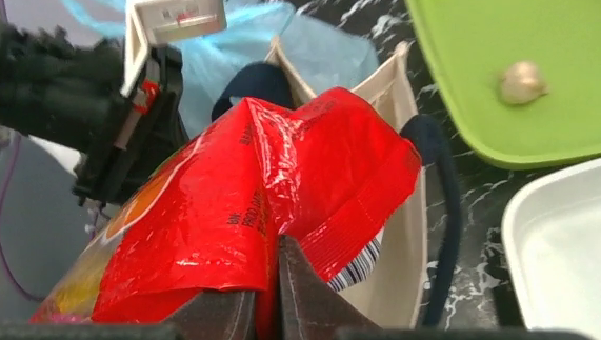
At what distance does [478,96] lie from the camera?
56.9 cm

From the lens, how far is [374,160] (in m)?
0.17

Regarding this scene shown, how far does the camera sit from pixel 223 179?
12.6 cm

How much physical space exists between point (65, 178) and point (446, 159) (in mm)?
565

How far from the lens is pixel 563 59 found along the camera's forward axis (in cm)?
56.1

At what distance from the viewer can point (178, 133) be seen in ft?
0.93

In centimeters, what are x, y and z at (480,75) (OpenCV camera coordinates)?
(22.1, -11.7, 57.9)

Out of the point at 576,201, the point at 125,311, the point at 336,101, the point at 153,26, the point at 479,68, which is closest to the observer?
the point at 125,311

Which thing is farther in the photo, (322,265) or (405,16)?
(405,16)

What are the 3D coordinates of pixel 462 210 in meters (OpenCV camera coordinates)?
(0.184, 0.046, 0.529)

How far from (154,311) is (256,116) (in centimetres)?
6.6

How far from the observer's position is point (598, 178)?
0.45 m

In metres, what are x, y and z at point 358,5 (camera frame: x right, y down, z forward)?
(0.083, -0.238, 0.677)

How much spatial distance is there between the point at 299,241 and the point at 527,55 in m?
0.54

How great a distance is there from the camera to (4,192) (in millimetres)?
725

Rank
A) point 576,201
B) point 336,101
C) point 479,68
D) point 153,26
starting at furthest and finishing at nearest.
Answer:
point 479,68, point 576,201, point 153,26, point 336,101

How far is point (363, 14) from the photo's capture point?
2.196 ft

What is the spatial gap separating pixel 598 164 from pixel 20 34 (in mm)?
474

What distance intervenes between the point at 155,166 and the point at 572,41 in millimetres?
524

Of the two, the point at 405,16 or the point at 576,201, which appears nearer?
the point at 576,201

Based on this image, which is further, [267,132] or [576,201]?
[576,201]

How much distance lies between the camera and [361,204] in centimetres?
15.3

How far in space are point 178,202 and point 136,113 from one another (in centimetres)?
14.3
